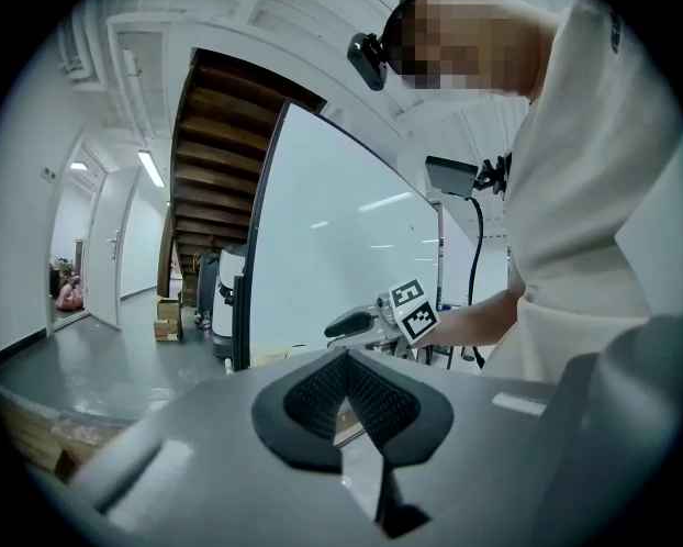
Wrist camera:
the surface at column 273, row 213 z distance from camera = 0.374 metres
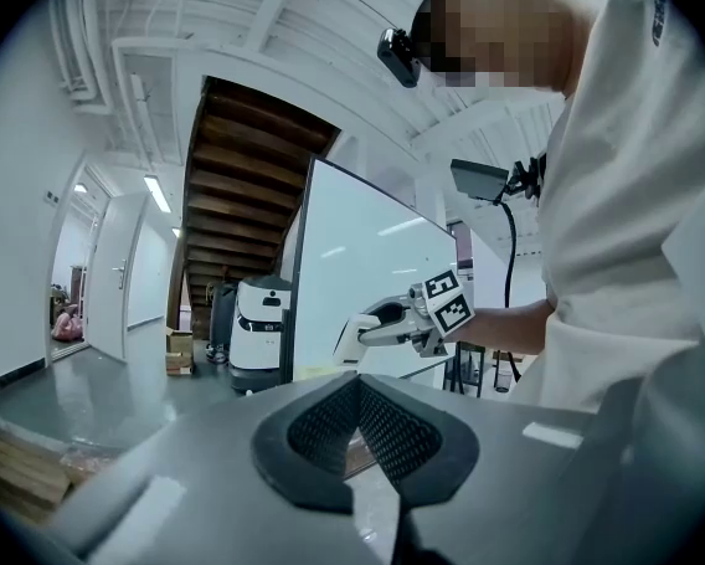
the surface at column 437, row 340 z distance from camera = 0.283 metres
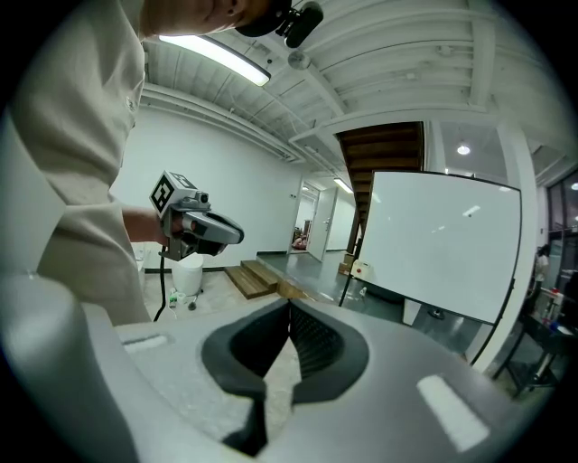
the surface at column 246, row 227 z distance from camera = 2.556 metres
